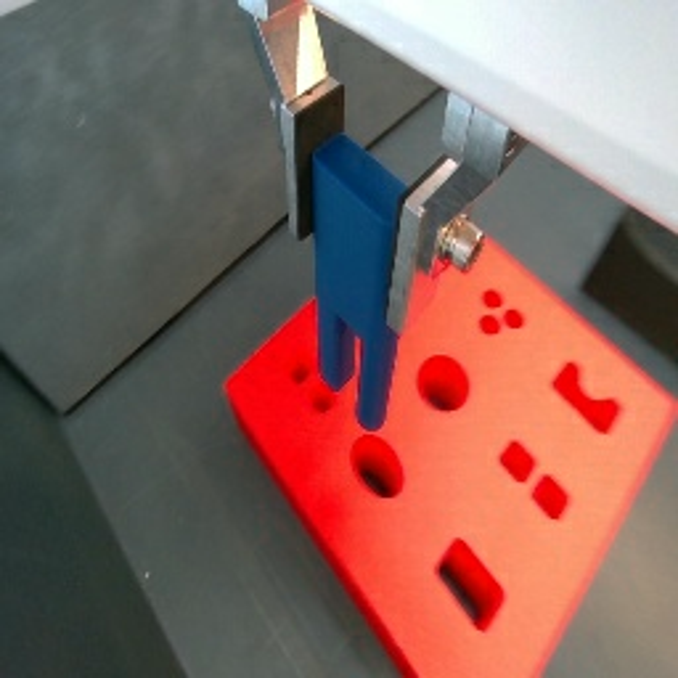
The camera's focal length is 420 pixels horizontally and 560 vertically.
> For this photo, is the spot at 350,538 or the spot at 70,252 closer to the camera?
The spot at 350,538.
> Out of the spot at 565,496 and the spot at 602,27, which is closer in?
The spot at 602,27.
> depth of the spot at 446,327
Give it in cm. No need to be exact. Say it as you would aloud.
Thirty-two centimetres.
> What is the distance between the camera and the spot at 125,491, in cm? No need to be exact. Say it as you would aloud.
Thirty-two centimetres.
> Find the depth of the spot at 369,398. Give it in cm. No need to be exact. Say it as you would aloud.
Nineteen centimetres.
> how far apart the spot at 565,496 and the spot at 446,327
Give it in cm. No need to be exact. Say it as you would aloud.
Twelve centimetres.
